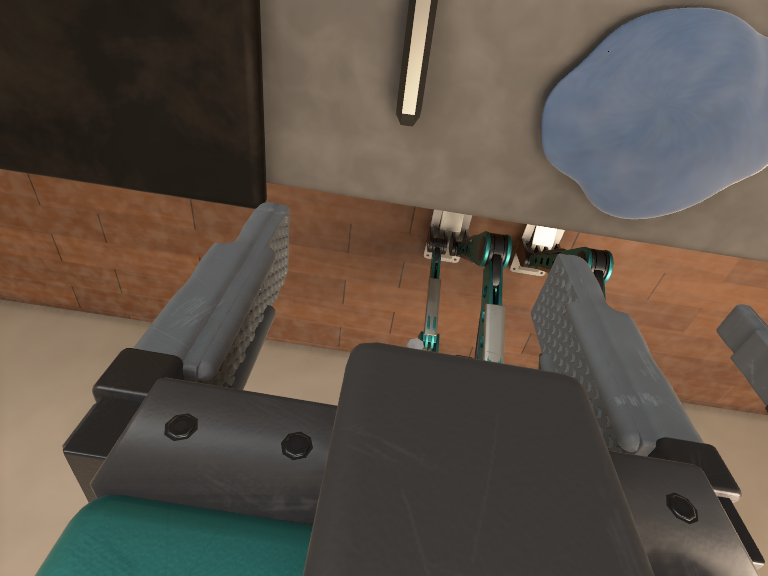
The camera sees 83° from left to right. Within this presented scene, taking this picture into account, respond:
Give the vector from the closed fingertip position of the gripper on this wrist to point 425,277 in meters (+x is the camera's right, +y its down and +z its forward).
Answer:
(0.127, -0.026, 1.299)

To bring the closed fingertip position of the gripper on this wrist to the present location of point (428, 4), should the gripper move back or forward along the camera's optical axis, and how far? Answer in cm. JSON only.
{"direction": "forward", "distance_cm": 20.3}

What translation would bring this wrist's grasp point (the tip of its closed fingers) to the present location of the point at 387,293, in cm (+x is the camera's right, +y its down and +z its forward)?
(0.0, 2.8, 135.3)

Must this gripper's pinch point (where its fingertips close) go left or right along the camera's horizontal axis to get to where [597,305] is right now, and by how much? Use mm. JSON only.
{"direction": "right", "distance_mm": 50}

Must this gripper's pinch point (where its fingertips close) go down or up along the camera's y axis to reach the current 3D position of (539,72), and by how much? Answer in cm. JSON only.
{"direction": "up", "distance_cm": 19.5}

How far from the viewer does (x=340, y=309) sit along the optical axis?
1.573 meters

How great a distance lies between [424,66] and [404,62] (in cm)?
1.8

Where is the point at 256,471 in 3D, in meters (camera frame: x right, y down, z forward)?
(-0.018, 0.026, 0.063)

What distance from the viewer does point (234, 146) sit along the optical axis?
1.482ft

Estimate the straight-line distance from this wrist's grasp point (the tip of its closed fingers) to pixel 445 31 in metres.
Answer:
0.333

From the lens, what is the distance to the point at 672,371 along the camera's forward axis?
5.353 ft

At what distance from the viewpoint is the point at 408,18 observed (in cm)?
37.3

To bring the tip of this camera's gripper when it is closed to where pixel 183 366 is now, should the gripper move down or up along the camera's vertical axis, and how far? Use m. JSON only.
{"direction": "down", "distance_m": 0.025}

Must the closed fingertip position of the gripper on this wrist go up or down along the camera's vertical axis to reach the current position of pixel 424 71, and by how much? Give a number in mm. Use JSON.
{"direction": "up", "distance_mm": 186}

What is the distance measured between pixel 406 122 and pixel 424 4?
0.099 metres

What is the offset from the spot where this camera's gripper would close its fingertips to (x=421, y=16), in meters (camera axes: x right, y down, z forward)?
(0.019, -0.218, 0.208)

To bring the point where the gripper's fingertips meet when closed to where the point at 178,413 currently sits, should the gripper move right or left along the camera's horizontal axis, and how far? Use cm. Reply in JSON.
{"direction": "left", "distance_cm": 4.4}

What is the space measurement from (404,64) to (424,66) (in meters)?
0.018

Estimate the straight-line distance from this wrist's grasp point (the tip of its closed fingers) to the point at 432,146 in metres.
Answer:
0.339

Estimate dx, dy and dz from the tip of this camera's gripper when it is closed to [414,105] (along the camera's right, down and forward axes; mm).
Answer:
(16, -161, 248)
